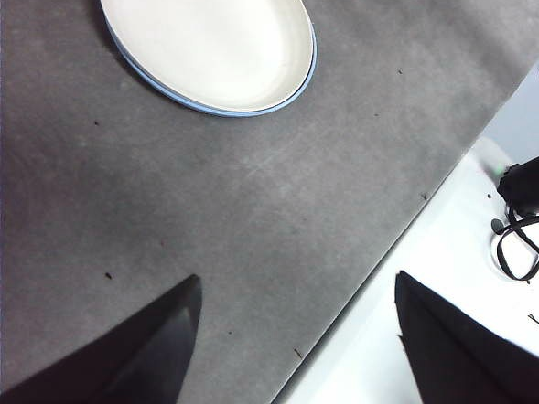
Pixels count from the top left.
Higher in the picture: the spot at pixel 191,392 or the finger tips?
The finger tips
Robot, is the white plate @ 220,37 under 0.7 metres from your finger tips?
Yep
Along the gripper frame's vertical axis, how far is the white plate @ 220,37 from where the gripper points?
Up by 0.064 metres
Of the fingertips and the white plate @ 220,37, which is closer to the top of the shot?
The white plate @ 220,37
